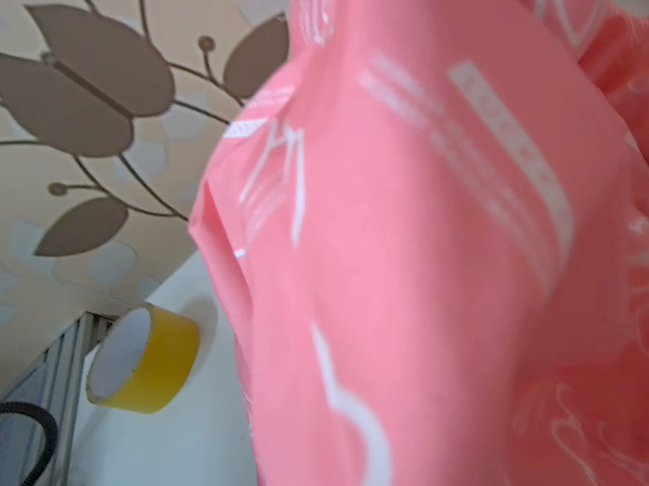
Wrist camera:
the spot at (60, 158) further from lens than the spot at (29, 39)
(Y/N)
Y.
Please identify which of the spot at (75, 32) and the spot at (11, 177) is nearest the camera. Use a full sentence.
For the spot at (75, 32) versus the spot at (11, 177), closer to the camera is the spot at (75, 32).
I'd like the distance from the camera to the spot at (185, 155). Answer in centimetres. Use a full sentence.
From the viewpoint of this photo, the spot at (185, 155) is 58.5 cm away.
Estimate the distance from the camera to the spot at (138, 61). Answer in centimetres. Use a full sentence.
The distance between the lens and the spot at (138, 61) is 50.1 cm.
the depth at the spot at (270, 22)? Answer in centimetres. Use a full sentence.
The distance between the lens and the spot at (270, 22) is 51.2 cm.
How far is the spot at (11, 177) located from the spot at (270, 22)? Answer in centimetres. Use a full sentence.
The segment joining the spot at (11, 177) and the spot at (270, 22) has a length of 33.2 cm.
